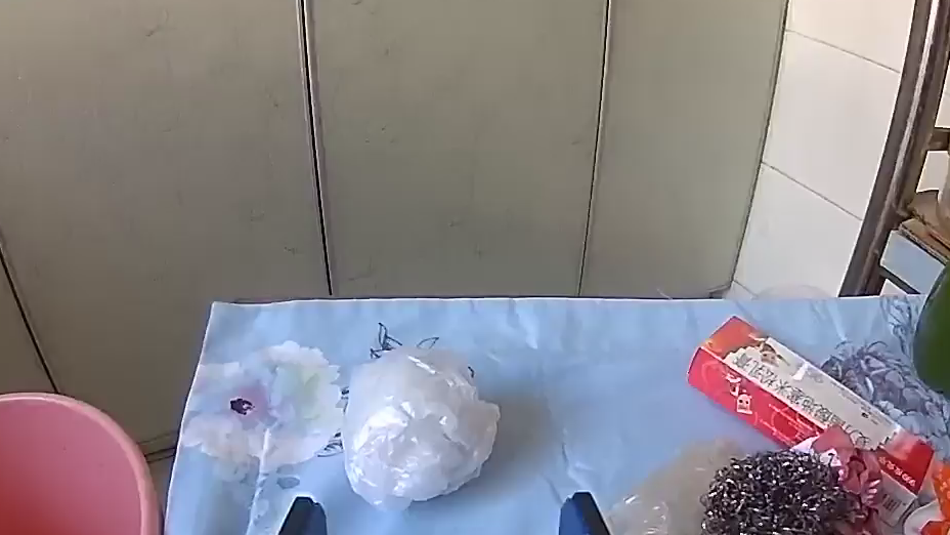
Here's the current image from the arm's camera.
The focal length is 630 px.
In the image, going from the pink bin seen at column 4, row 525 to the plastic bag seen at column 420, row 433, is the direction up or down?
A: down B: up
B
Which way, left or right, should the plastic bag seen at column 420, row 433 be dragged across the image to reach the pink bin seen at column 4, row 525?
A: left B: right
A
With fingers that open to 29 mm, is the plastic bag seen at column 420, row 433 narrow enough for the gripper to close around it?
A: No B: Yes
A
